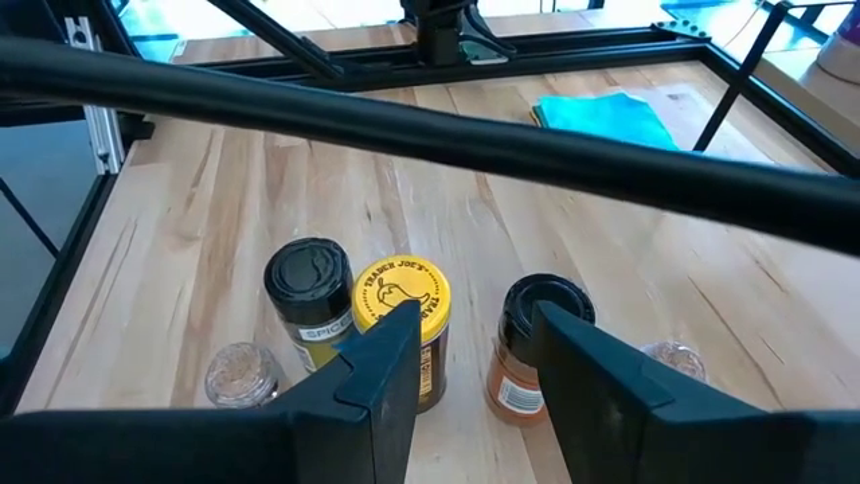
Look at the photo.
remaining stroke from the fingertips to the yellow lid near (401, 277)	10.3 cm
gripper lateral delta to the jar near (309, 274)	7.6 cm left
the yellow lid near (401, 277) lateral displacement from the jaws	2.9 cm left
fingertip plane to the jar near (309, 274)	10.7 cm
